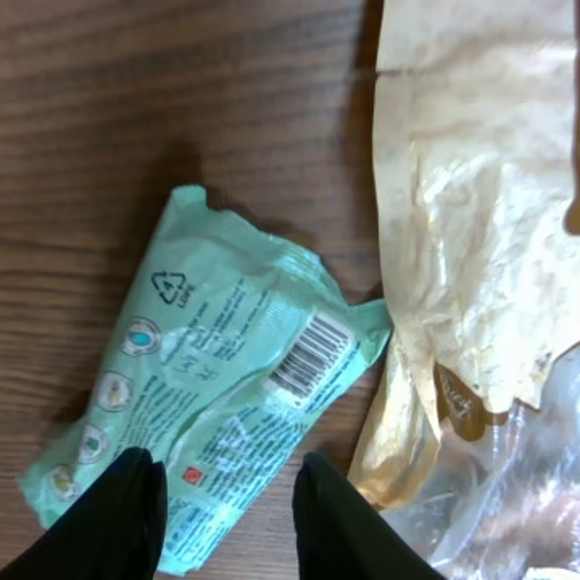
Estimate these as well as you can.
> If this photo were flipped top to bottom, would the recycling triangle at <174, 287> appear to the right or left of the barcode at <311, 353>?
left
> Which direction, right or left, in the camera's frame, would you tell someone to slide the gold pouch at <479, 194> so it sits level with the gripper side to side?
left
> If the gripper were lined up over the gold pouch at <479, 194> but meant to reach the barcode at <311, 353>, which way should it shift in the image, left or right?
left
> The recycling triangle at <174, 287> sits toward which compass direction, west or east, if this photo was taken with the camera level and looking south?
east
